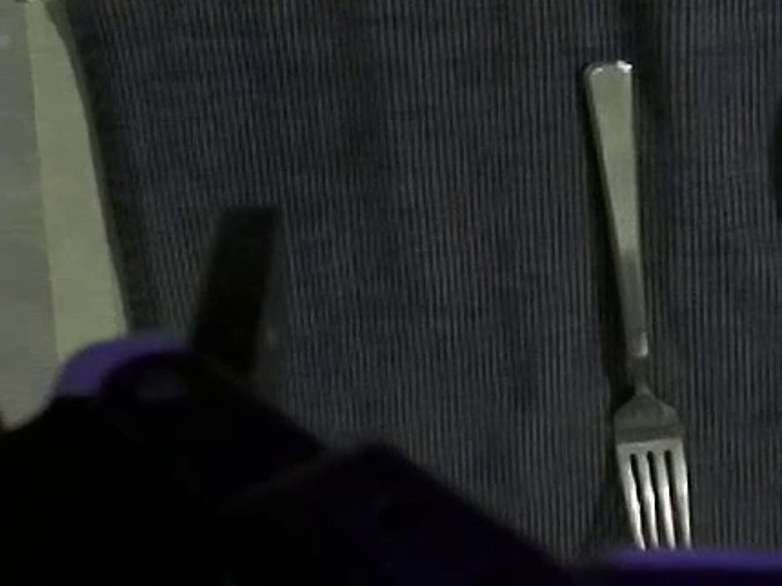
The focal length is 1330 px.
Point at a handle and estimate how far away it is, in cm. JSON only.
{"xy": [604, 75], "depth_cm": 46.0}
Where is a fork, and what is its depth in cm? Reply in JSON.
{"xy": [646, 426], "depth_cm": 49.1}
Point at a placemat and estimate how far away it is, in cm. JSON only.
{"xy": [330, 90], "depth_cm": 47.3}
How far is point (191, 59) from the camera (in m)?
0.474
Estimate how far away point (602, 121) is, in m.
0.464
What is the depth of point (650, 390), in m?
0.492
